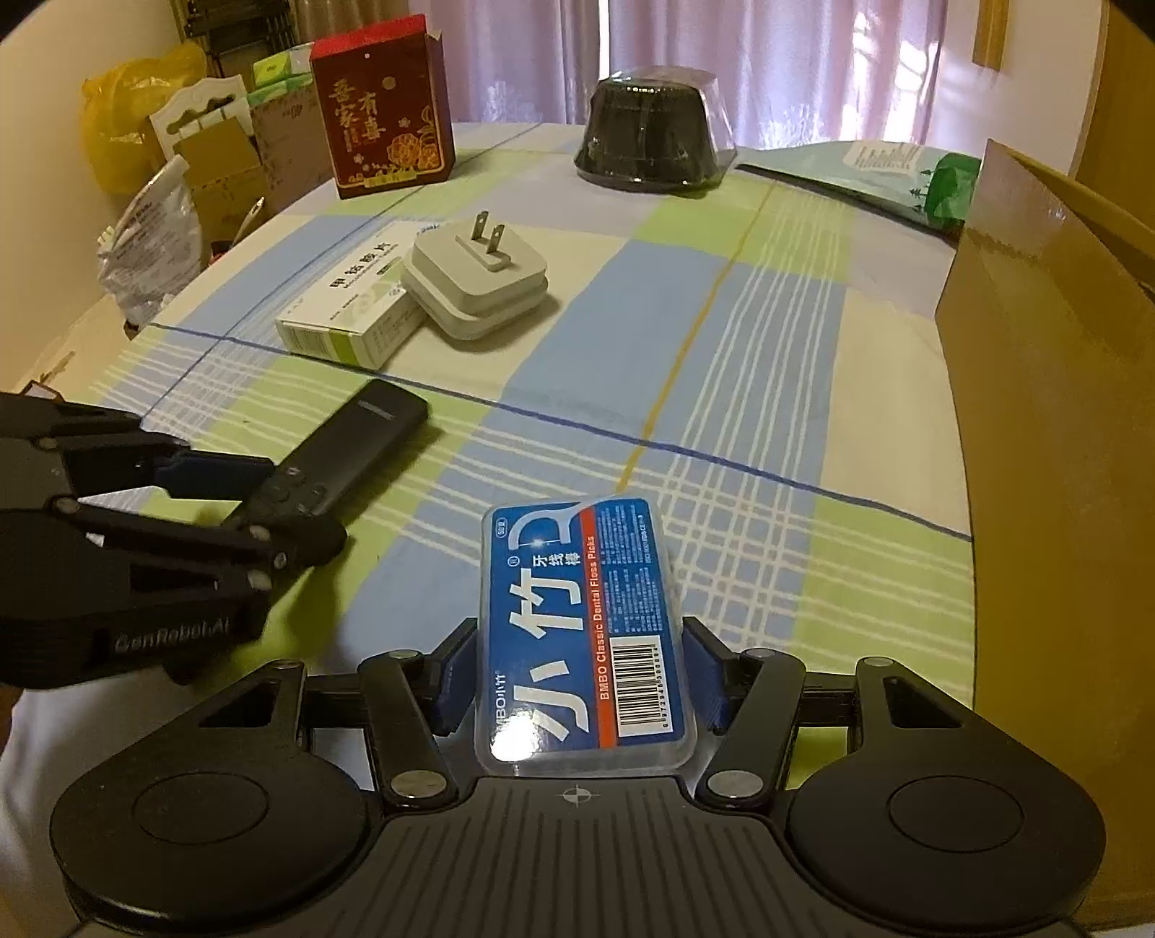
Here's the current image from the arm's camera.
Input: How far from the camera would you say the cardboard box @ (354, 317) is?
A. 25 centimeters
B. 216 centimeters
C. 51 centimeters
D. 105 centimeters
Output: A.
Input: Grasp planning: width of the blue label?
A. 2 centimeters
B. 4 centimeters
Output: B.
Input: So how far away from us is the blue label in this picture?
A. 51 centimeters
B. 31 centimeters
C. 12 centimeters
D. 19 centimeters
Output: C.
